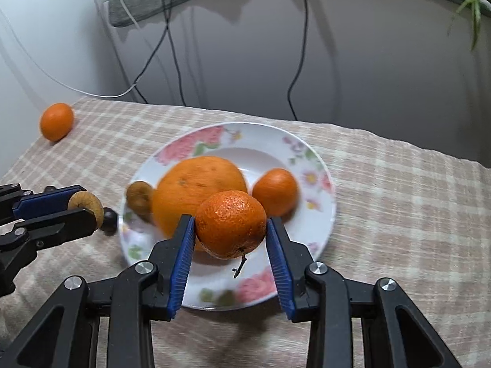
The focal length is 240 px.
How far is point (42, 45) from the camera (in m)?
0.36
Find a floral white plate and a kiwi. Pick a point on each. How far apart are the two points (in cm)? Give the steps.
Floral white plate: at (257, 148), depth ≈ 23.1 cm
Kiwi: at (140, 191), depth ≈ 18.3 cm
Offset across the image ≈ 10.5 cm
Depth offset = 23.1 − 18.3 = 4.8 cm
Distance = √(offset across the image² + depth offset²) = √(10.5² + 4.8²) = 11.5 cm
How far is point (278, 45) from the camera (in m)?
0.36
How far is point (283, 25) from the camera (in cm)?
33.4
